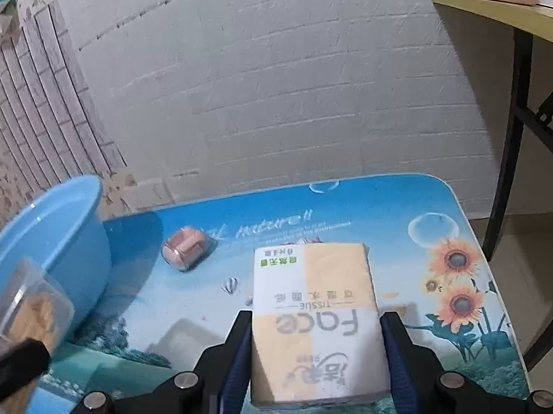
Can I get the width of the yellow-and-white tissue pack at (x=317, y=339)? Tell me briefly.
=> Edge to edge, the yellow-and-white tissue pack at (x=317, y=339) spans 4.5 cm.
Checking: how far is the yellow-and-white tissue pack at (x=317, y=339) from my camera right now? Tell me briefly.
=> The yellow-and-white tissue pack at (x=317, y=339) lies at roughly 10.5 cm from the camera.
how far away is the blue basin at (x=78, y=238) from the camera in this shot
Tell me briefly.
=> Relative to the camera, the blue basin at (x=78, y=238) sits at a depth of 23.3 cm.
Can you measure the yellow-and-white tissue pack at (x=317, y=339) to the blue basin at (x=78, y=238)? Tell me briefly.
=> From the yellow-and-white tissue pack at (x=317, y=339) to the blue basin at (x=78, y=238) it is 25.3 cm.
